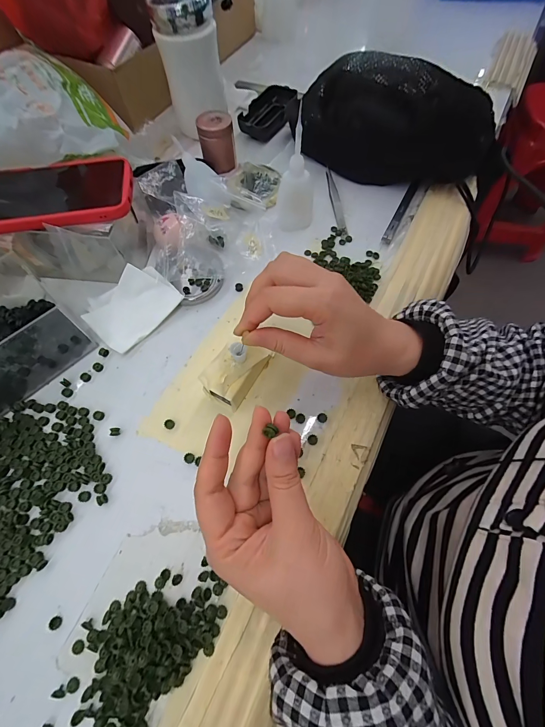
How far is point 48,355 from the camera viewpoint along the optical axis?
0.320 metres

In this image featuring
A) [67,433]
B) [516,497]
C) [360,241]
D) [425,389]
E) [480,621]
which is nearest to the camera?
[480,621]

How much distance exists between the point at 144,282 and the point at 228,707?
0.357 m

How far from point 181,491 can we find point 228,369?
0.363 feet

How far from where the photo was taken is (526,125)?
977 mm

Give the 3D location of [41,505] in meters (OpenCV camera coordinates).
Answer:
(-0.192, 0.118, 0.258)

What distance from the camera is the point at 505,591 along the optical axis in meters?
0.169

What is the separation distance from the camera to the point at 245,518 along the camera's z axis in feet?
0.609

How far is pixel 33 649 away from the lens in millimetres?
223

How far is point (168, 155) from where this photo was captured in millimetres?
452

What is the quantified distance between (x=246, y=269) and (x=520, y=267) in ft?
5.146

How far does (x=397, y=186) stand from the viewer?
416mm

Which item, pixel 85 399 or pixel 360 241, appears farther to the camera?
pixel 360 241

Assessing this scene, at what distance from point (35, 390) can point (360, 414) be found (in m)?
0.316

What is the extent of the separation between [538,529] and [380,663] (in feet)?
0.376

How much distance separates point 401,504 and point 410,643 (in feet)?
0.679

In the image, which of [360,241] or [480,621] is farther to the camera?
[360,241]

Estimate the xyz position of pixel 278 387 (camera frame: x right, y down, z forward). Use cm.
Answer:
(0.6, 2.4, 31.2)

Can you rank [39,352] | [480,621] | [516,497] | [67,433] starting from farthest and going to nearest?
[39,352] → [67,433] → [516,497] → [480,621]

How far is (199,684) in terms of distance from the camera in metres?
0.209

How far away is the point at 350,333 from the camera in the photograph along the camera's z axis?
0.704ft

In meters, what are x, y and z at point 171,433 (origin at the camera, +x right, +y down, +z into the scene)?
(-0.093, 0.064, 0.286)

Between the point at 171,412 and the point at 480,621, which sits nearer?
the point at 480,621
